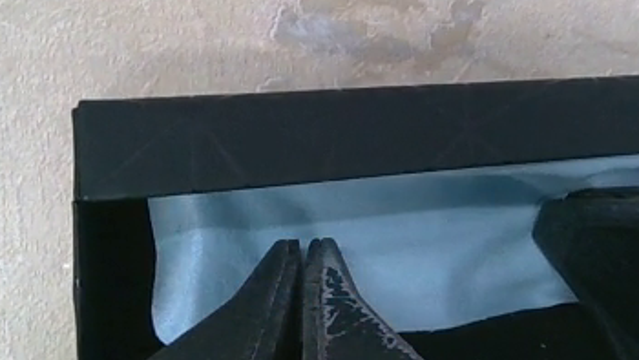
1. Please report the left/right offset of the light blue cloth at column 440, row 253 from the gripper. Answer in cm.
3.0 cm right, approximately.
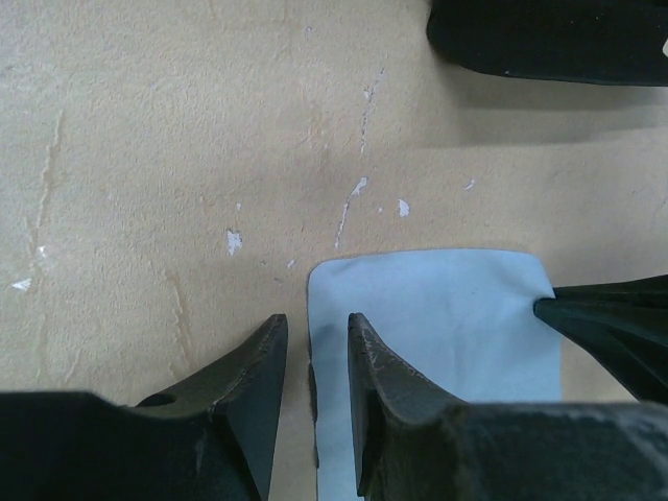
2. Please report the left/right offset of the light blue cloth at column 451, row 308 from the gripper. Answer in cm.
5.9 cm right, approximately.
